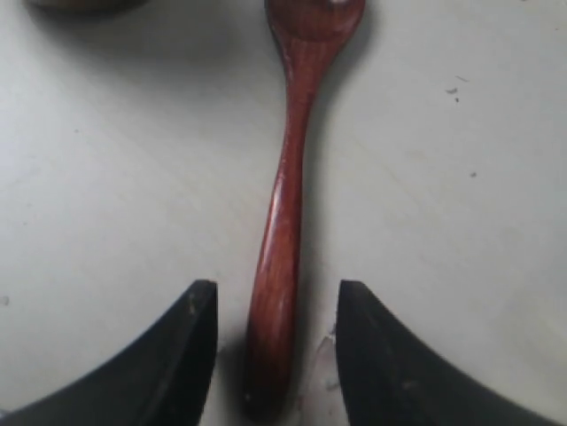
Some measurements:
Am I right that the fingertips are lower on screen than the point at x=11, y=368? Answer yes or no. no
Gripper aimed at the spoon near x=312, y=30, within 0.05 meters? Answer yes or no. no
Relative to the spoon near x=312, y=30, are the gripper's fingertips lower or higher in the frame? lower
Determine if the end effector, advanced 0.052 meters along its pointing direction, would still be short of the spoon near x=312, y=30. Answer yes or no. yes
